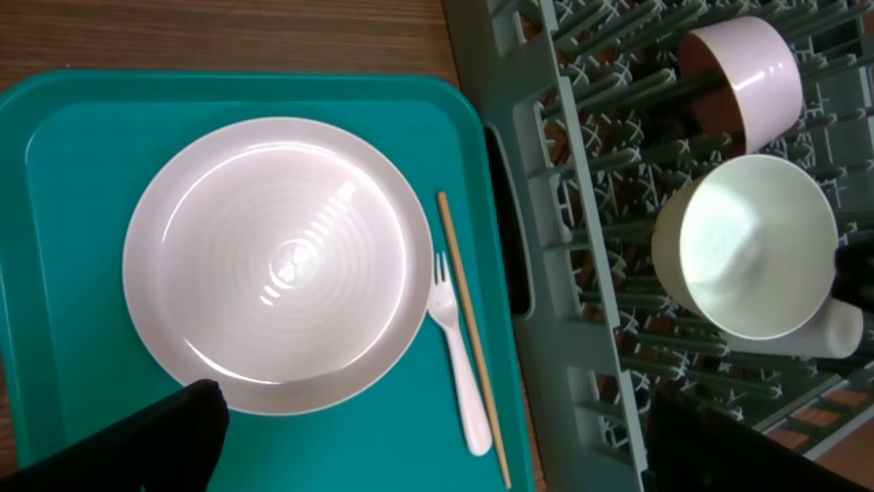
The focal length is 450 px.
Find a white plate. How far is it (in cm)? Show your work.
Location: (280, 254)
Edges: (142, 196), (416, 333)
Apparent size = √((416 - 142)² + (333 - 196)²) = 306 px
Physical size ≈ 18.5 cm
Depth = focal length × physical size / apparent size = 450 × 18.5 / 306 = 27.2 cm
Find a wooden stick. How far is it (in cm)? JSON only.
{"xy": [441, 196], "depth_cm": 33.7}
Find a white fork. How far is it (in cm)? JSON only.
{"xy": [441, 298], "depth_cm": 33.0}
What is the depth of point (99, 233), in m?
0.256
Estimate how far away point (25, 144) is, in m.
0.244
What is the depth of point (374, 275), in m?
0.313
